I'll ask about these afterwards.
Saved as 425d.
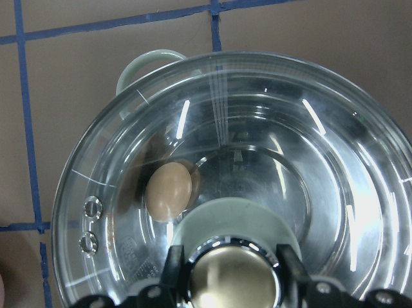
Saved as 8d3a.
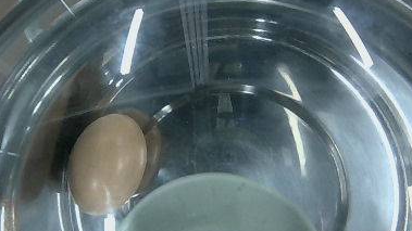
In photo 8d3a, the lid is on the right.
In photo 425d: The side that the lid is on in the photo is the right.
